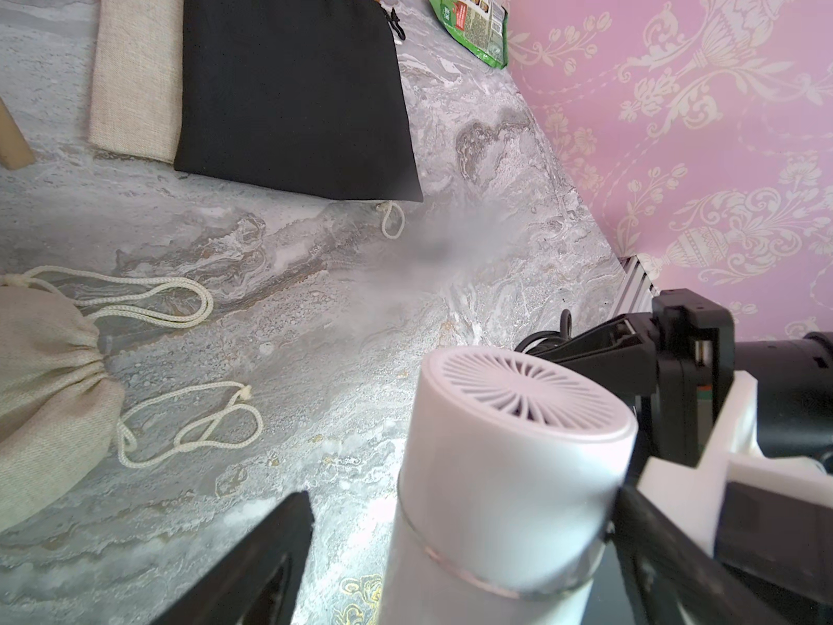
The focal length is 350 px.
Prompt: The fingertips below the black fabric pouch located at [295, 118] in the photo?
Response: Yes.

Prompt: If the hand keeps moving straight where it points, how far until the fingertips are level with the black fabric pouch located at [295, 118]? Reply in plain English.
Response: Looking down the gripper's axis, the fingertips are behind the black fabric pouch located at [295, 118] by 0.312 metres.

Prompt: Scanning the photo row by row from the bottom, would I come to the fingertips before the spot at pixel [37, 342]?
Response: Yes.

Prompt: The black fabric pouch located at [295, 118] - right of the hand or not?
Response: no

